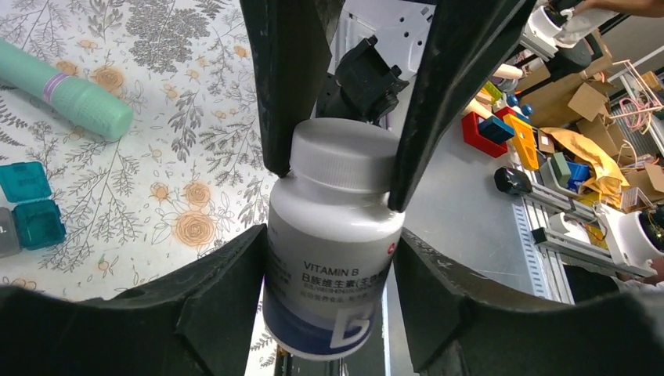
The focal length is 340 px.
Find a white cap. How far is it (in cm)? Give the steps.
Position in the image: (343, 153)
Edges: (292, 143), (392, 164)
Size in pixels = sqrt((392 - 292)**2 + (164 - 143)**2) = 102 px
Physical size ~ 3.2 cm
Depth = focal length * physical size / size in pixels = 340 * 3.2 / 102 = 10.7 cm
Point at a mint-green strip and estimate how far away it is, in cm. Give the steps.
Position in the image: (66, 95)
Edges: (52, 107), (68, 74)
Size in pixels = sqrt((68 - 52)**2 + (107 - 74)**2) = 37 px
Physical size ~ 3.6 cm
Depth = focal length * physical size / size in pixels = 340 * 3.6 / 37 = 33.1 cm
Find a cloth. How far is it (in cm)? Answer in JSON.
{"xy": [196, 157], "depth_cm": 40.1}
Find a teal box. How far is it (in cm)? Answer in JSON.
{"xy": [30, 205], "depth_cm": 28.3}
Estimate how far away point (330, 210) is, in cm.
10.3
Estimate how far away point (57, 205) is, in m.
0.294
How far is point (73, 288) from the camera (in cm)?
29.2
